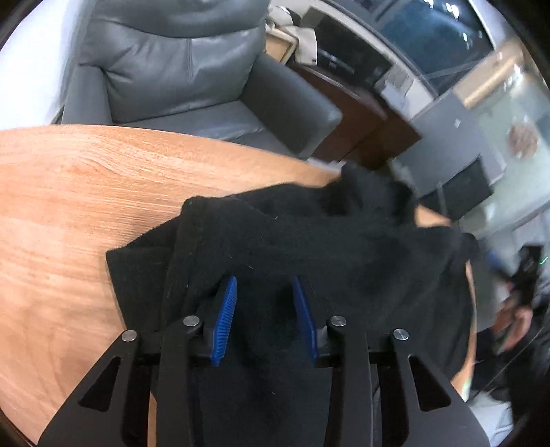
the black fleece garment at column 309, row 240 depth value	17 cm
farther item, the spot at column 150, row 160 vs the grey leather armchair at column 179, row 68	The grey leather armchair at column 179, row 68
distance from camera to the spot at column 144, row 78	39 cm
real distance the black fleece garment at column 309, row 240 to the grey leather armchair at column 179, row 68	62 cm
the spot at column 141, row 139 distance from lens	18 cm
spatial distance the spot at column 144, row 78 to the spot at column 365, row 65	108 cm
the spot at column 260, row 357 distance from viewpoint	13 cm
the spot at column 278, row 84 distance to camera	59 cm
